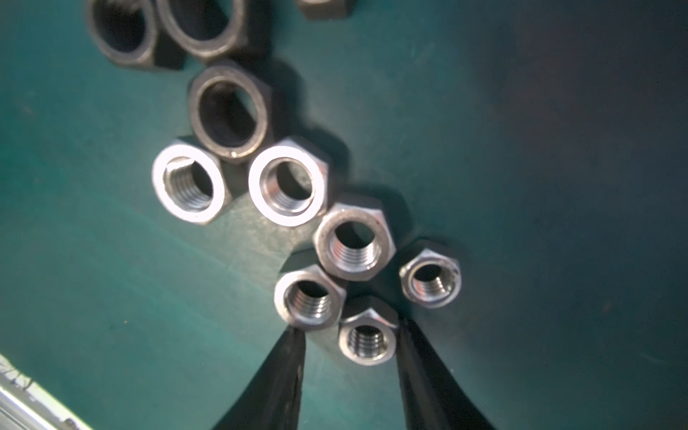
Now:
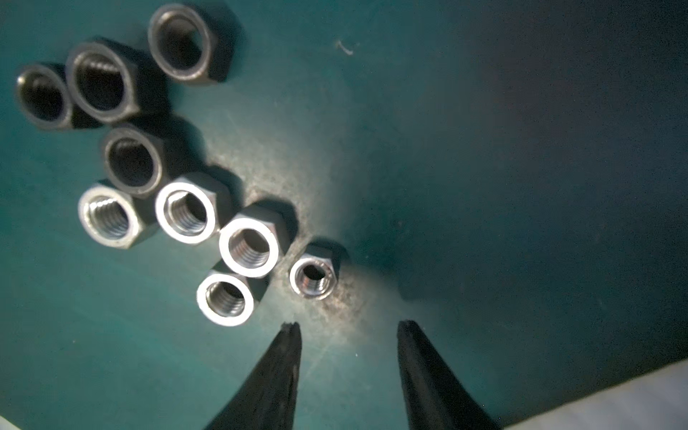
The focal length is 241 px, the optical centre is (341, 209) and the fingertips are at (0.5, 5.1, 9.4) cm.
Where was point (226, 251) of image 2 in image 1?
[324, 240]
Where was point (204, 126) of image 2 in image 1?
[311, 77]
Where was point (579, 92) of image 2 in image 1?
out of view
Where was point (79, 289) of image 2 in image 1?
[136, 265]
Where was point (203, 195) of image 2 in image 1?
[313, 165]
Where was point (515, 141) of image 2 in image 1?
out of view
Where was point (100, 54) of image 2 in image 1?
out of view
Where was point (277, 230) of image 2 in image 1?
[385, 220]
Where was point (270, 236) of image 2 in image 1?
[378, 227]
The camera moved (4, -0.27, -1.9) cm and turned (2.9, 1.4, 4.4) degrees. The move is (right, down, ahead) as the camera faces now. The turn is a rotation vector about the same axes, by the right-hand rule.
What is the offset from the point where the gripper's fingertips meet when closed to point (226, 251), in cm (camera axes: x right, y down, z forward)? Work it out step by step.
Same point in image 1: (324, 240)
Lens distortion: small
Corrected for the turn = (324, 240) rotated by (-2.9, -1.4, -4.4) degrees = (321, 254)
Shift in x = 321 − 226 = 95 px
Pixels from centre = 321 − 341 = -20 px
Depth = (focal length × move right − pixels from centre × move ahead) ÷ shift = (241 × 4 − (-20) × (-1.9)) ÷ 95 = (964 − 38) ÷ 95 = 926 ÷ 95 = 9.7 cm
Right of the camera = (x − centre x) × depth ÷ focal length = (226 − 341) × 9.7 ÷ 241 = -4.6 cm
Down from the camera = (y − centre y) × depth ÷ focal length = (251 − 209) × 9.7 ÷ 241 = 1.7 cm
From the fingertips = (right, down, depth) − fingertips = (-4.6, 1.7, 9.7) − (0.5, 5.1, 9.4) = (-5.1, -3.4, 0.3) cm
Would closing now pinch that exact spot? no
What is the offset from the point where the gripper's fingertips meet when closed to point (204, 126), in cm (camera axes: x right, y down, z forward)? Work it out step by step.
Same point in image 1: (311, 77)
Lens distortion: small
Corrected for the turn = (311, 77) rotated by (-2.9, -1.4, -4.4) degrees = (296, 95)
Shift in x = 296 − 204 = 92 px
Pixels from centre = 296 − 341 = -45 px
Depth = (focal length × move right − pixels from centre × move ahead) ÷ shift = (241 × 4 − (-45) × (-1.9)) ÷ 92 = (964 − 85.5) ÷ 92 = 878.5 ÷ 92 = 9.5 cm
Right of the camera ≈ -5.5 cm
Down from the camera ≈ -3.1 cm
From the fingertips = (right, down, depth) − fingertips = (-5.5, -3.1, 9.5) − (0.5, 5.1, 9.4) = (-6.0, -8.2, 0.1) cm
Would closing now pinch that exact spot? no
